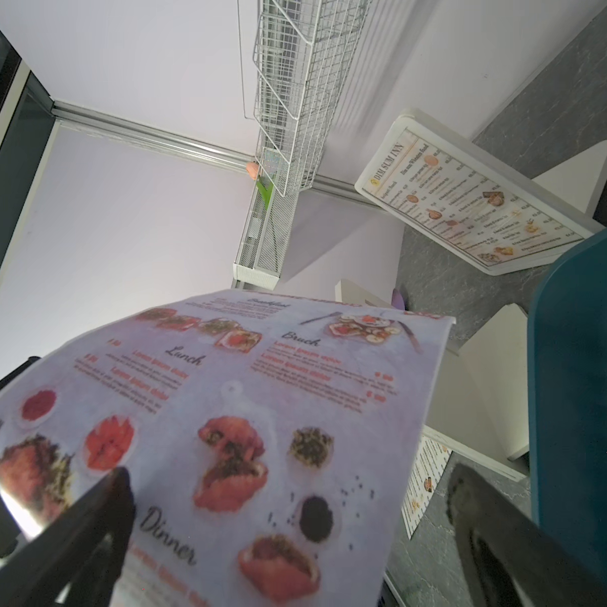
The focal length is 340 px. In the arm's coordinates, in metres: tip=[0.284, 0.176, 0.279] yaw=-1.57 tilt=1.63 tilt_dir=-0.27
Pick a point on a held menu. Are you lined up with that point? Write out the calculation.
Held menu: pixel (236, 420)
Going straight down, the gripper lands at: (290, 489)
Gap right in the picture ≈ 0.010 m (measured parallel to the ground, though from here the point appears left of the landing spot)
Gap up in the picture ≈ 0.011 m
Picture right, in the arm's axes = (cos(yaw), sin(yaw)) = (cos(-1.57), sin(-1.57)) = (0.001, -1.000)
Picture up, in the arm's axes = (-sin(yaw), cos(yaw)) = (1.000, 0.001)
Move = gap right · picture right + gap up · picture up = 0.010 · (0.001, -1.000) + 0.011 · (1.000, 0.001) = (0.011, -0.010) m
New position = tip + move = (0.284, 0.176) + (0.011, -0.010) = (0.295, 0.166) m
Distance to move = √(0.011² + (-0.010)²) = 0.015 m
Lined up (within 0.02 m)? 0.015 < 0.02, so yes
